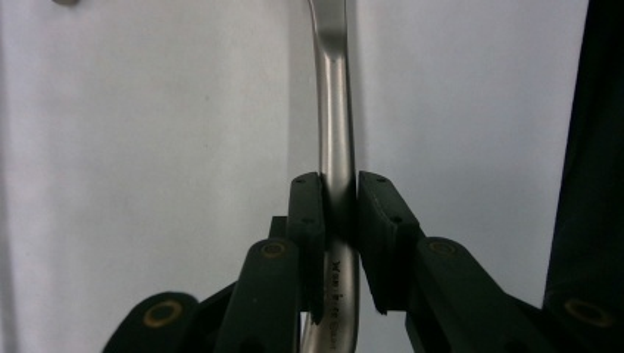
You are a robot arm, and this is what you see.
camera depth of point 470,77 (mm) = 124
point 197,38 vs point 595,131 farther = point 595,131
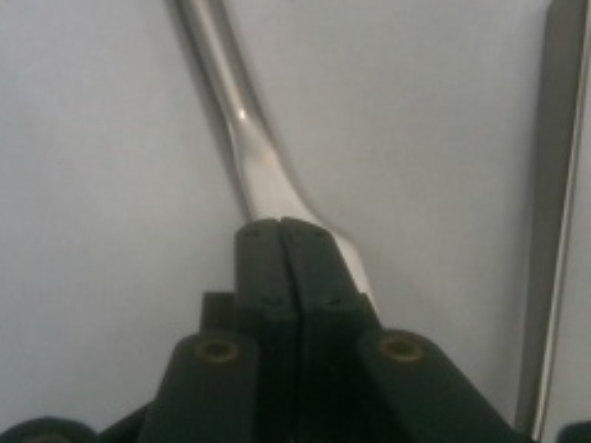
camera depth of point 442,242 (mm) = 129
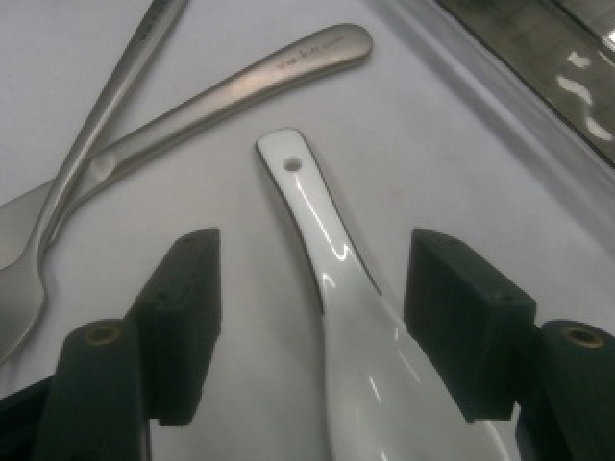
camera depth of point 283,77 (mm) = 159
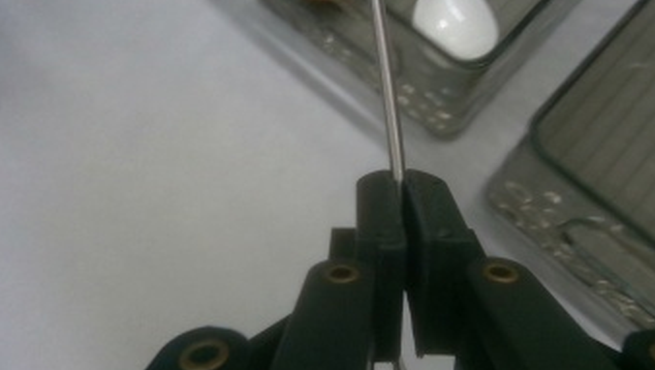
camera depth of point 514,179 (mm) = 162
